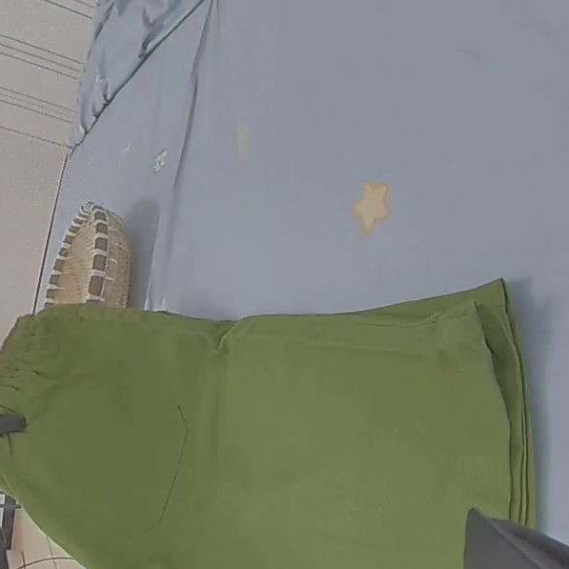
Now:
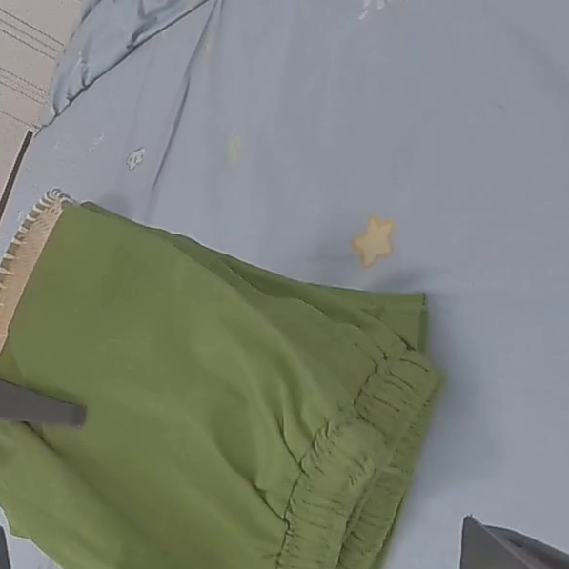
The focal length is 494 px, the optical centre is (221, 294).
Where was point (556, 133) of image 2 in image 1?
[528, 68]
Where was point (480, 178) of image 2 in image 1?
[463, 125]
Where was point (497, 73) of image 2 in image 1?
[467, 20]
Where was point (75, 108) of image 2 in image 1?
[102, 123]
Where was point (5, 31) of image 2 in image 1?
[26, 61]
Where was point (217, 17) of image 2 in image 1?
[215, 14]
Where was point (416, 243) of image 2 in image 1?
[410, 199]
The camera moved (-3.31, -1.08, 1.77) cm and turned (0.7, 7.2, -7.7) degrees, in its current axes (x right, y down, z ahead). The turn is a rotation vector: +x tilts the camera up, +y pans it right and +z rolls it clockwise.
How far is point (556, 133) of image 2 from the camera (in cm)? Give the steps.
In image 1: (528, 68)
Lens distortion: too large to triangulate
Depth by eye ≈ 24.1 cm
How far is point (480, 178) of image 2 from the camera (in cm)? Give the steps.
In image 1: (463, 125)
Lens distortion: too large to triangulate
Depth by eye ≈ 27.2 cm
